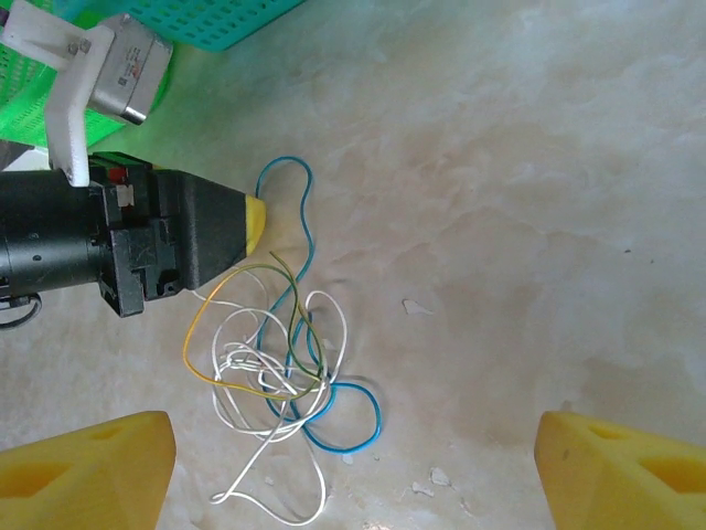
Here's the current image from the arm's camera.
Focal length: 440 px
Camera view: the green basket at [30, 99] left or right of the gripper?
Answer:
Should be left.
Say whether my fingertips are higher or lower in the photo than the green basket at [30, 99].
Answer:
In the photo, the fingertips appear lower than the green basket at [30, 99].
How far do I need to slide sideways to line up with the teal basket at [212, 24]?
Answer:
10.1 centimeters to the left.
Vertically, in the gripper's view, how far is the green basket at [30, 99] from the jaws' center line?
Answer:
It's 4.6 centimeters up.
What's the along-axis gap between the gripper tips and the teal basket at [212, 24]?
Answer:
About 28.9 centimeters, forward only.
